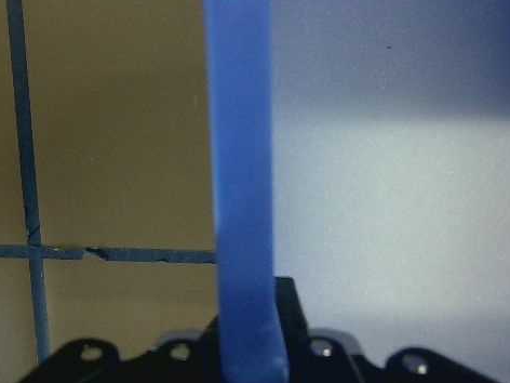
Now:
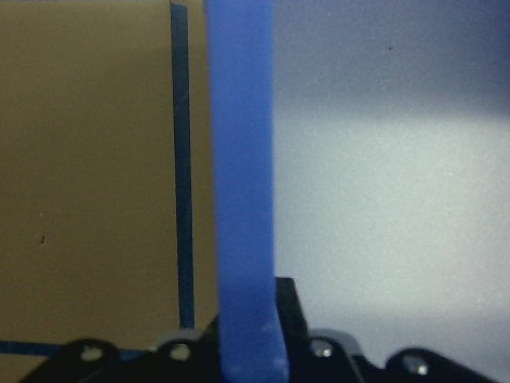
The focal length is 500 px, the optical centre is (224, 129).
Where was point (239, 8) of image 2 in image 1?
moved
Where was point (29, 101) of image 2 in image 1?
out of view
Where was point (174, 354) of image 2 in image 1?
on the gripper
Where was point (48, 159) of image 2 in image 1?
out of view
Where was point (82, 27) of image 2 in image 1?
out of view
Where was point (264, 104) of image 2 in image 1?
moved
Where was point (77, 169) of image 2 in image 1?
out of view
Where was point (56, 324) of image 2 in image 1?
out of view
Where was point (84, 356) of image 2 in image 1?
on the gripper
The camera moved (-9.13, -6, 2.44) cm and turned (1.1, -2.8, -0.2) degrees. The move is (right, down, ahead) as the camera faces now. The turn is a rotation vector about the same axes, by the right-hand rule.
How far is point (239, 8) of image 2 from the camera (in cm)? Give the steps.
Same point in image 1: it moved, so can't triangulate
Depth by eye ≈ 8.7 cm
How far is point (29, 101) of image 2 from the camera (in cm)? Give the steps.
Same point in image 1: out of view, so can't triangulate
Depth by eye ≈ 31.3 cm
